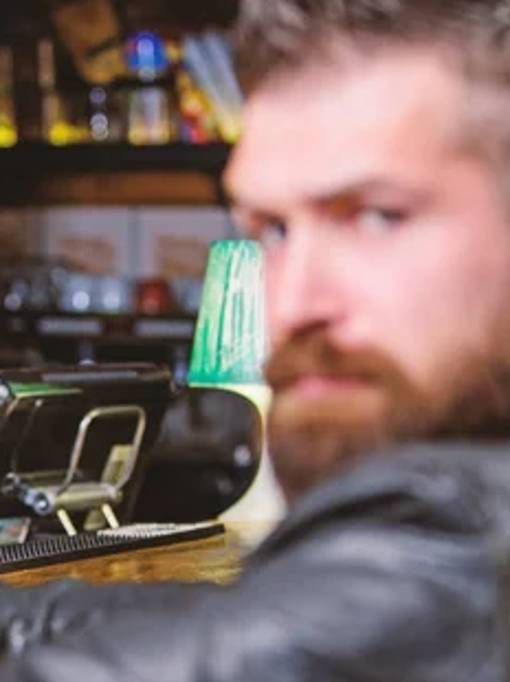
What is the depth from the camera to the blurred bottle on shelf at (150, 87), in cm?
643.8
